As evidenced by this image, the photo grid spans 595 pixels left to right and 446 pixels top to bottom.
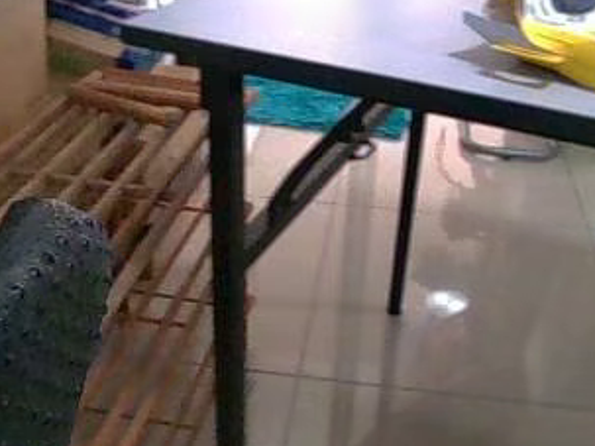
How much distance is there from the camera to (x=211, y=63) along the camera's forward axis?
533 mm

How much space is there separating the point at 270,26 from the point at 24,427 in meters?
0.504

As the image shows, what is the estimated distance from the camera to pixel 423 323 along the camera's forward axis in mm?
1318

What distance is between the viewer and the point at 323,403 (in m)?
1.170

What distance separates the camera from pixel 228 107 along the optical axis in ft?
1.994

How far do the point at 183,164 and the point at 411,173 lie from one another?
432mm

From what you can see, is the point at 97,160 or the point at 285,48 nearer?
the point at 285,48

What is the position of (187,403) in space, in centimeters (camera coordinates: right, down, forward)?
(-14.4, 23.6, 106.6)

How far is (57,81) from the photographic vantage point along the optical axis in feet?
3.825

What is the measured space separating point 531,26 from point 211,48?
8.11 inches

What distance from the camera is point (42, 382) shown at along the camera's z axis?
0.081 m

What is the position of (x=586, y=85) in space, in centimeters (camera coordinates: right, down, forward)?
(17.5, -8.3, 47.4)

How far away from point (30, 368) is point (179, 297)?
33.67 inches

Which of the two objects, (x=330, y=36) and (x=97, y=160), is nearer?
(x=330, y=36)

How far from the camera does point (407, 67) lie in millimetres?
491

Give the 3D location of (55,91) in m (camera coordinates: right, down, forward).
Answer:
(-0.346, -0.190, 1.148)

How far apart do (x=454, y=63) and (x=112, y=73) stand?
622 mm

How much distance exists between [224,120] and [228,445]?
0.361 meters

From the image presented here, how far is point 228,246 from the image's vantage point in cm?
69.6

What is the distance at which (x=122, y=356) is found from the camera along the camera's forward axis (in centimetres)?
101.2
